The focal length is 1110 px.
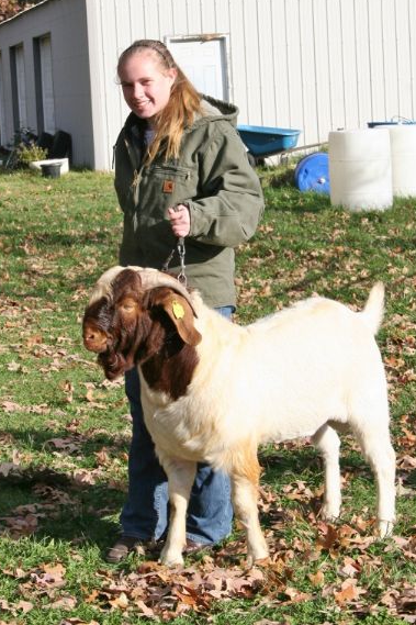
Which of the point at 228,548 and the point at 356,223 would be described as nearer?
the point at 228,548

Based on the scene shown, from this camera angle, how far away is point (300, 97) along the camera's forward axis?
24.6 metres

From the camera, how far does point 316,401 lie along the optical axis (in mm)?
5494

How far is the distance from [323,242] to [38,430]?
23.5 ft

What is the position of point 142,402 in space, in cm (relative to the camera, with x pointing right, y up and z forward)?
(-31, -42, 526)

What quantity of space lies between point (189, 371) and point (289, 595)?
1.11m

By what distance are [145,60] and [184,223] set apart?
2.64 ft

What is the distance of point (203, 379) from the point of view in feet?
16.6

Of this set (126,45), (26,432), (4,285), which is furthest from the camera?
(126,45)

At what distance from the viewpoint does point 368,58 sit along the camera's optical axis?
81.1 feet

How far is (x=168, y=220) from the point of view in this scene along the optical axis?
5.19 metres

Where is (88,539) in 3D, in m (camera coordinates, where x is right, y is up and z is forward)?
(-0.63, -1.20, 5.88)

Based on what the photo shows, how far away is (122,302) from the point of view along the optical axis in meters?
4.74

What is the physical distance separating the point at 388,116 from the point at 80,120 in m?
6.89

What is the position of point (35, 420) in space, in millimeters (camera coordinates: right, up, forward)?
(-1284, -801, 8304)

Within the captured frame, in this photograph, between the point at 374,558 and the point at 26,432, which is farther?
the point at 26,432

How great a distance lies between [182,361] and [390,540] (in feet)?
5.10

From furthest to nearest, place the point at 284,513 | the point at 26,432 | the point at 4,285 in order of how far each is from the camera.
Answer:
the point at 4,285
the point at 26,432
the point at 284,513

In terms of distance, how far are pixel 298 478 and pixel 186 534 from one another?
132cm

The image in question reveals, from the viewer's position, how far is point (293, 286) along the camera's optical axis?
1279 centimetres

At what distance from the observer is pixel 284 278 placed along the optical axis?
1316cm

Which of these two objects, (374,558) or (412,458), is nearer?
(374,558)

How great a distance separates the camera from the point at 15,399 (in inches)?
352
